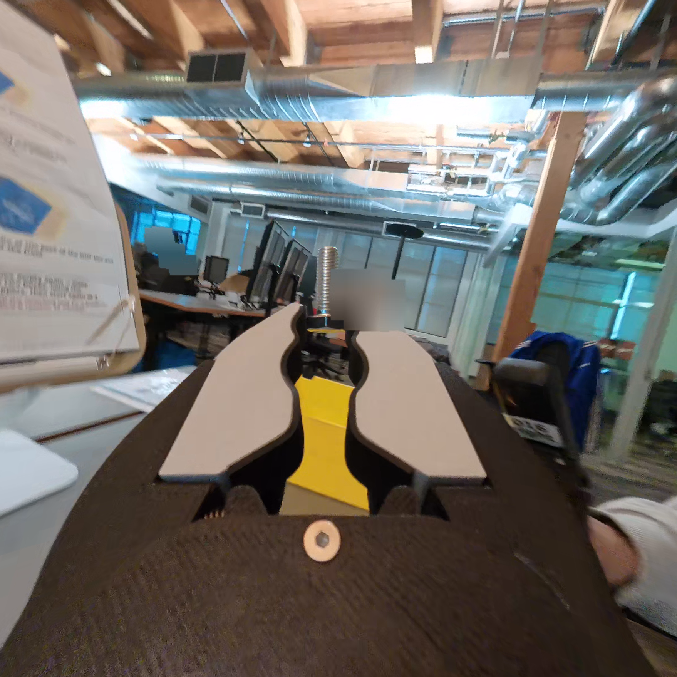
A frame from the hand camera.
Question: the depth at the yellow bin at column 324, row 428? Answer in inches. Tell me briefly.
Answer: The yellow bin at column 324, row 428 sits about 15.8 inches away.

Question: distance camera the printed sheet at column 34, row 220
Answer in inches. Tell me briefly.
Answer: 11.3 inches or so.

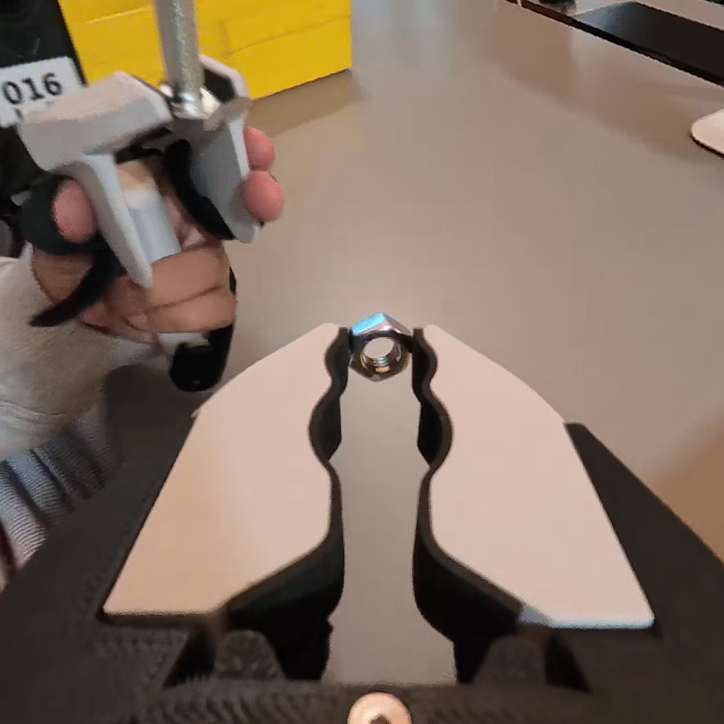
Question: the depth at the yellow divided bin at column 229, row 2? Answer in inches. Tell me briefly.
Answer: The yellow divided bin at column 229, row 2 sits about 18.7 inches away.

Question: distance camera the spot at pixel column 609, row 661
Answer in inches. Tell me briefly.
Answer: 2.3 inches or so.

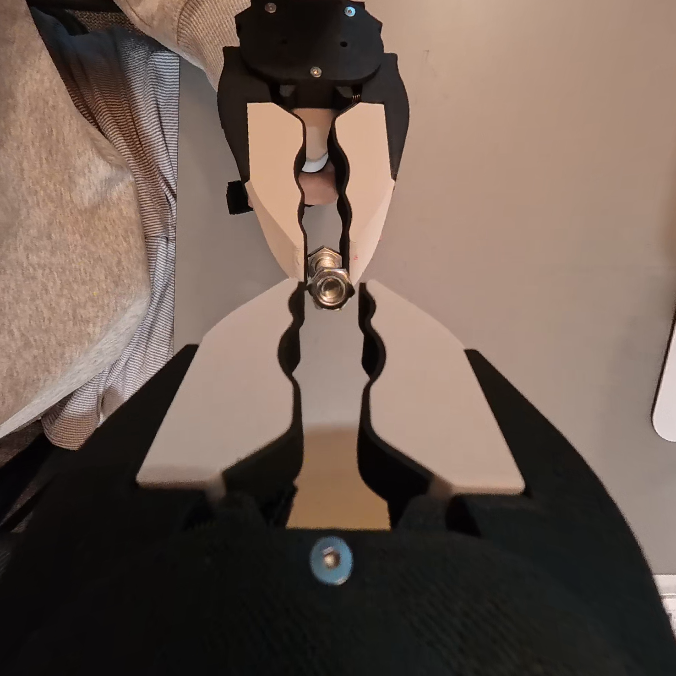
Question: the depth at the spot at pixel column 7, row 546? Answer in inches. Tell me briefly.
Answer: The spot at pixel column 7, row 546 sits about 13.6 inches away.

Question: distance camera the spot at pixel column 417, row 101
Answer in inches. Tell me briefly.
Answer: 11.8 inches or so.

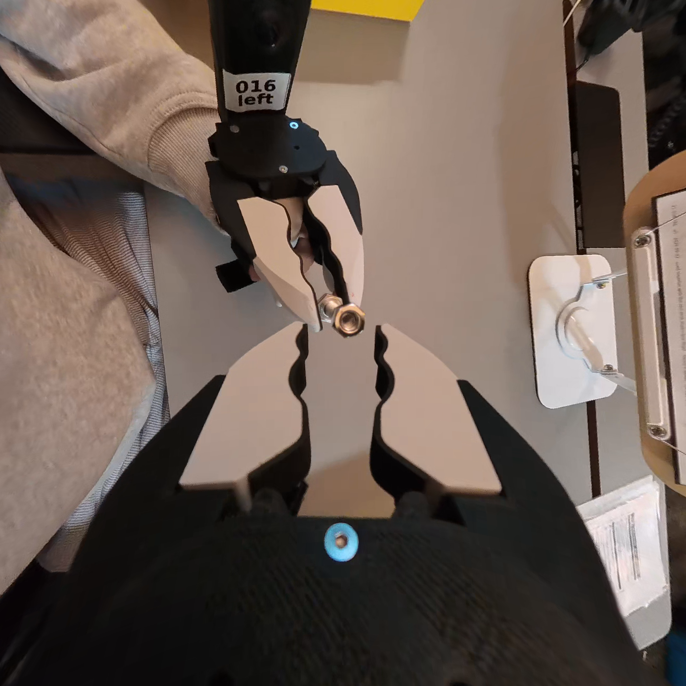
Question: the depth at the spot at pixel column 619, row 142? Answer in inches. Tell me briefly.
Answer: The spot at pixel column 619, row 142 sits about 18.6 inches away.

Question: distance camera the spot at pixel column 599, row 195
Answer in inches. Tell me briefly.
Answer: 18.2 inches or so.

